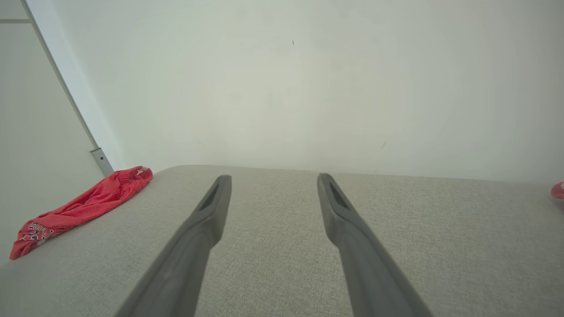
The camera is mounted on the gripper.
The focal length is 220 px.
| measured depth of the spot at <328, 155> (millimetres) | 574 |
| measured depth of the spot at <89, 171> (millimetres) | 983 |
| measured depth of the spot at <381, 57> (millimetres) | 433 |
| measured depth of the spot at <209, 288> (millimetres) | 224 |
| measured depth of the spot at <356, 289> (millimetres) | 66 |
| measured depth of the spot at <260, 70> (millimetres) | 559 |
